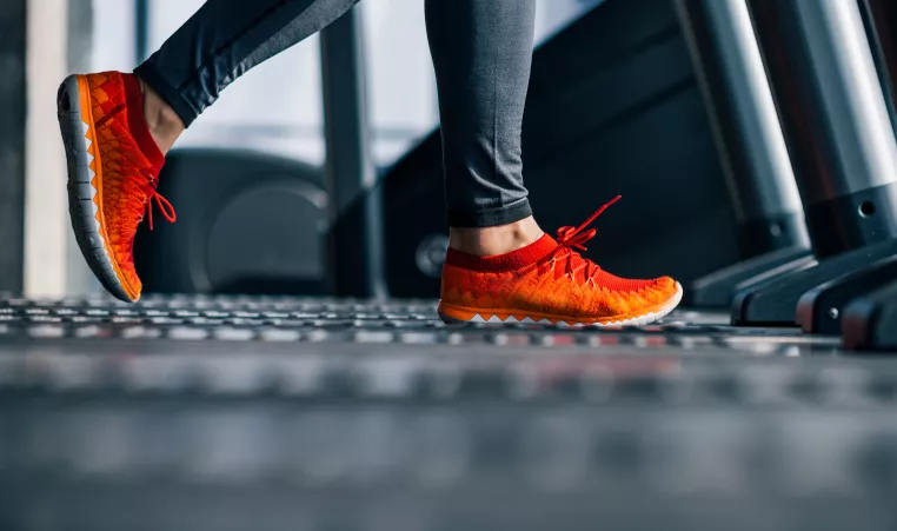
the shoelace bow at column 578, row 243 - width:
6 centimetres
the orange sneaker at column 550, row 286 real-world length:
26 centimetres
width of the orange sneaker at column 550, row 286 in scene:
11 centimetres
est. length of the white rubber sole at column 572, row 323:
27 centimetres
